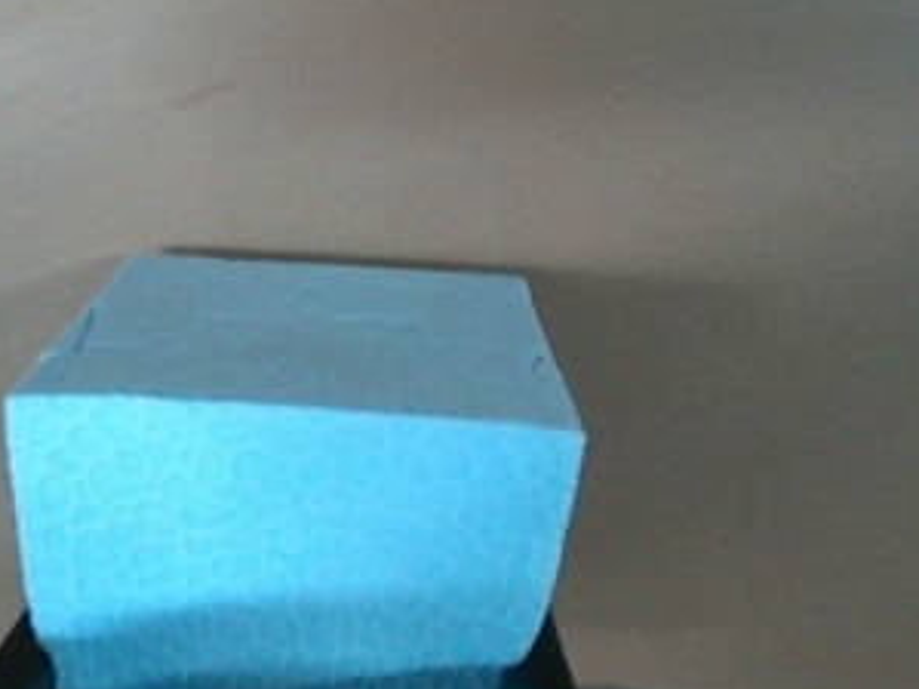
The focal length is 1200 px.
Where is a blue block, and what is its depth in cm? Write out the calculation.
Location: (293, 478)
Edge pixels: (26, 570), (548, 597)
Span in the image = sqrt((548 - 26)**2 + (597 - 570)**2) = 523 px
Actual span ~ 5.7 cm
Depth = focal length * actual span / span in the image = 1200 * 5.7 / 523 = 13.1 cm
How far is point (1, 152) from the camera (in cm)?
17.3
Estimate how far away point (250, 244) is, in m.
0.175
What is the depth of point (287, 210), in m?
0.174
